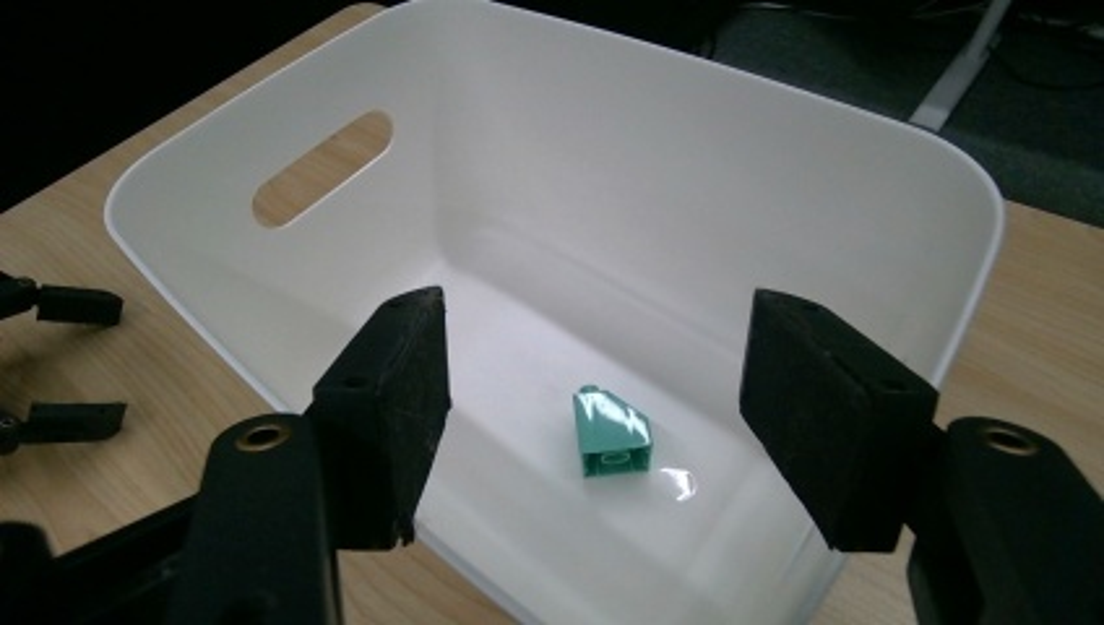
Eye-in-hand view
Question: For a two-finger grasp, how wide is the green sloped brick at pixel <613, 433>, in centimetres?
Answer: About 3.1 cm, judging by the image.

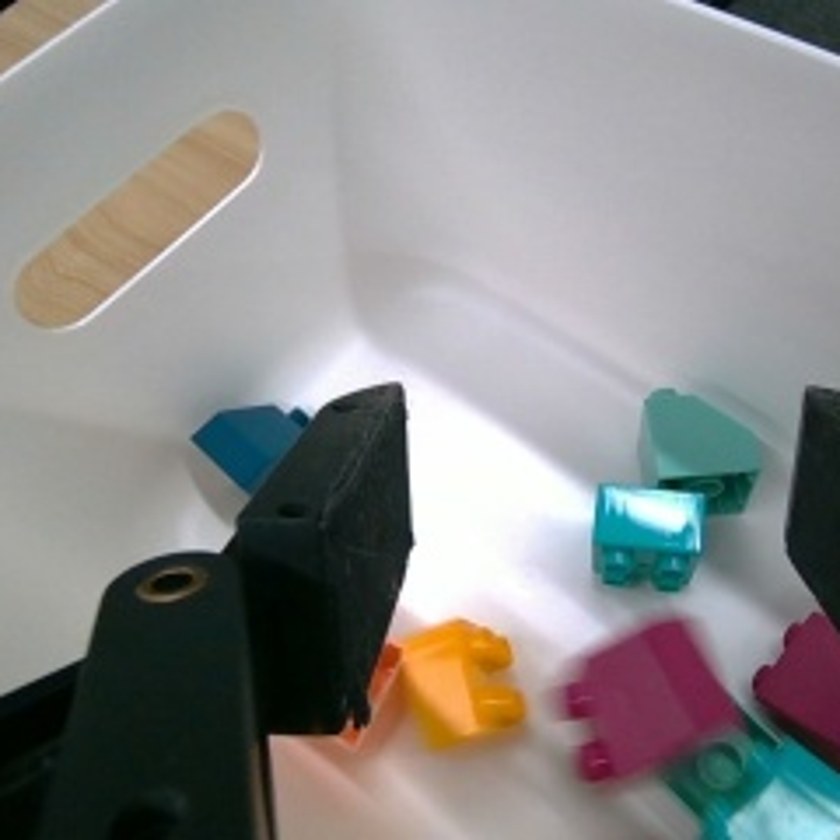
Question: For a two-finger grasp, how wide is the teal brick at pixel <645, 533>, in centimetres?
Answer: About 3.1 cm, judging by the image.

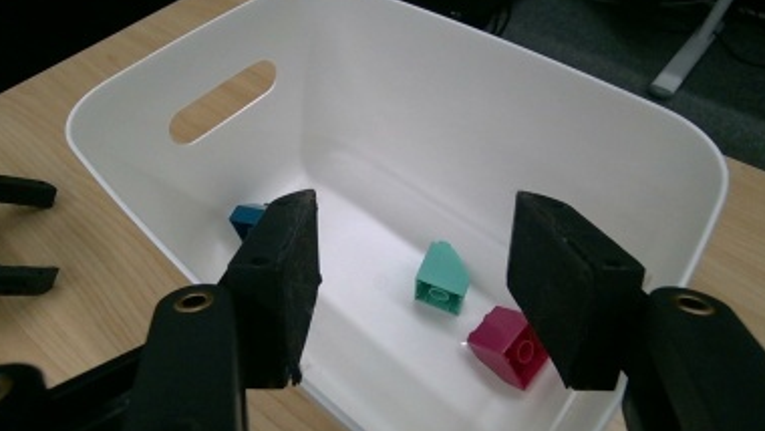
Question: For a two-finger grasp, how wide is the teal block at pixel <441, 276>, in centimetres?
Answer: About 3.2 cm, judging by the image.

